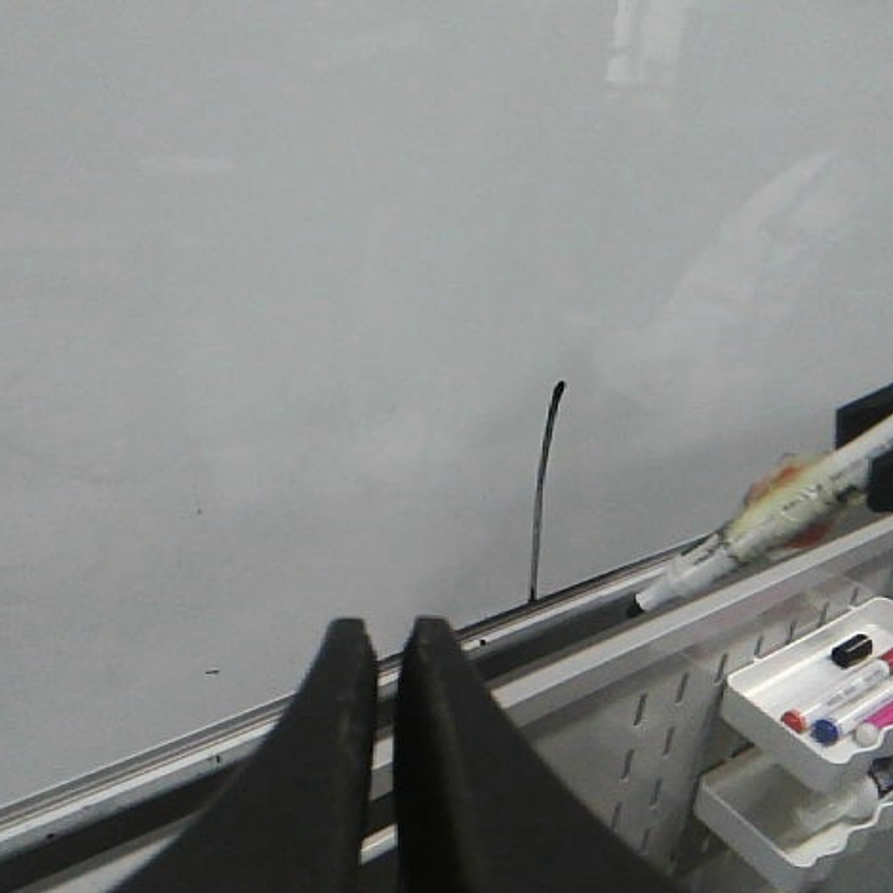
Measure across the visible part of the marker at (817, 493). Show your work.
Physical span ~ 1.5 cm
Edge pixels: (803, 472), (830, 513)
Apparent span = sqrt((830 - 803)**2 + (513 - 472)**2) = 49 px
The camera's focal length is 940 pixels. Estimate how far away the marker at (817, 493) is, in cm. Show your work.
Distance from the camera = focal length * physical span / apparent span = 940 * 1.5 / 49 = 28.8 cm
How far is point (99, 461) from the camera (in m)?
0.291
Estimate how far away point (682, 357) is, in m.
0.452
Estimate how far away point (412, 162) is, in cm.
32.2
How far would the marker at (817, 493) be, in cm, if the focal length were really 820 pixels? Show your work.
Distance from the camera = focal length * physical span / apparent span = 820 * 1.5 / 49 = 25.1 cm
